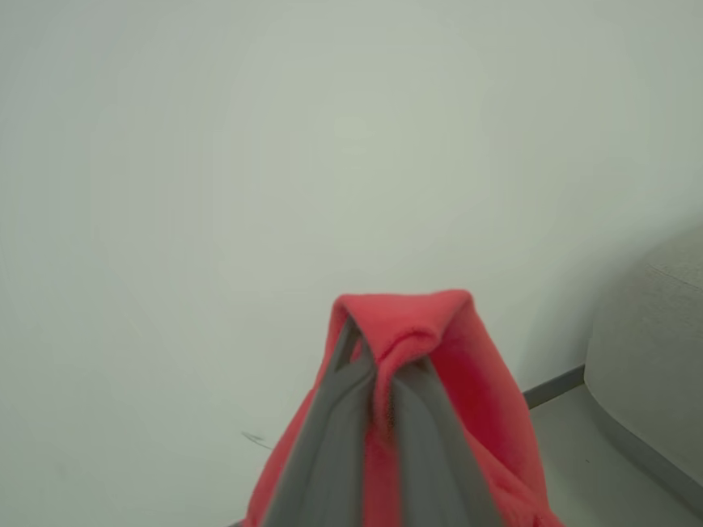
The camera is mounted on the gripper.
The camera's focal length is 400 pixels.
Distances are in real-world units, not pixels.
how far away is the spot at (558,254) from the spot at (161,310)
Estimated: 0.51 m.

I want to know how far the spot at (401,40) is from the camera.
It's 0.37 m away.

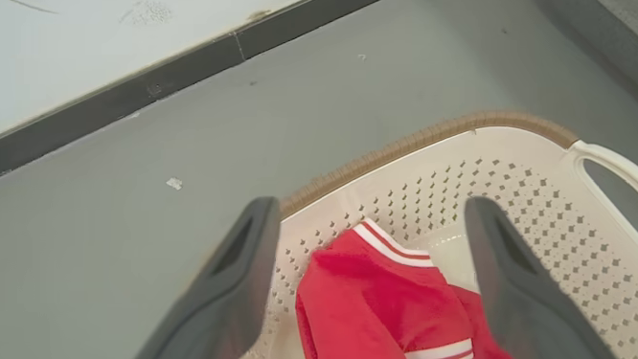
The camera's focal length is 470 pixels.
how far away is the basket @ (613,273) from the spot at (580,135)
Estimated: 0.21 m.

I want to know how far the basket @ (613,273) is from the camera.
It's 0.30 m away.

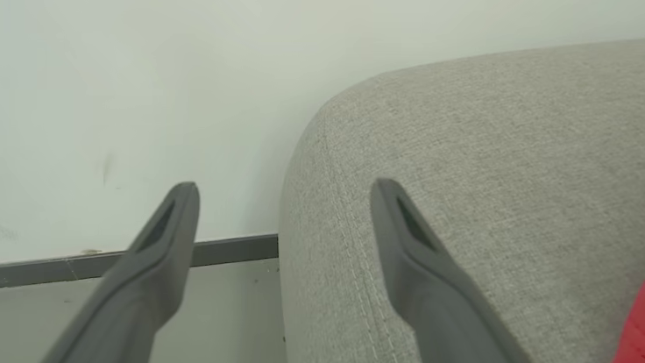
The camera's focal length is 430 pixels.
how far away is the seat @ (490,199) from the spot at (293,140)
Estimated: 0.31 m.

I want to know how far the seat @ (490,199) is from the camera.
It's 0.19 m away.

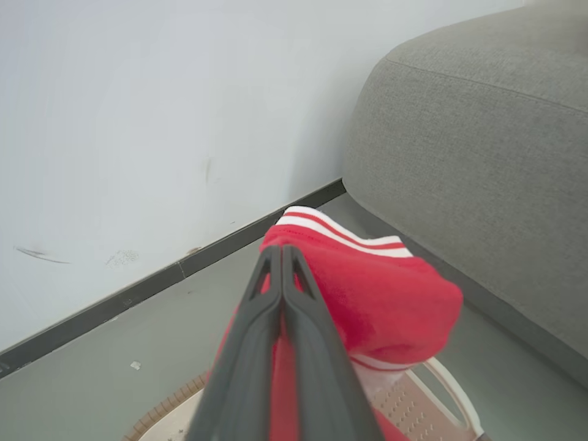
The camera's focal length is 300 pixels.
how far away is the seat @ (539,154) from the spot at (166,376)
Estimated: 0.51 m.

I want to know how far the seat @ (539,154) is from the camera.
It's 0.27 m away.

